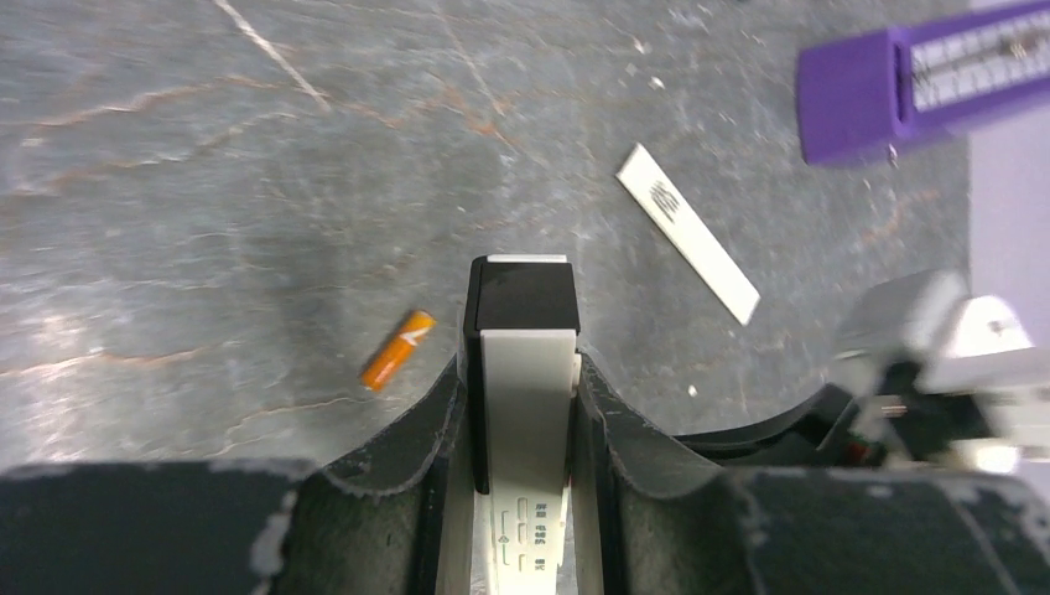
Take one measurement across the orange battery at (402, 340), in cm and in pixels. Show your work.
Actual size ~ 4.3 cm
Endpoints: (365, 386), (426, 312)
Size in pixels = sqrt((426 - 365)**2 + (386 - 312)**2) = 96 px
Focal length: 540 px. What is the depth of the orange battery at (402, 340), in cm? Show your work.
Distance = focal length * actual size / size in pixels = 540 * 4.3 / 96 = 24.2 cm
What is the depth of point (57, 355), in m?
0.19
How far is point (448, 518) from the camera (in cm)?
7.6
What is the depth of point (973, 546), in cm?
3.2
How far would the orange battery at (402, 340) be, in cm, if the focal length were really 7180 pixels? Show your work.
Distance = focal length * actual size / size in pixels = 7180 * 4.3 / 96 = 321.6 cm
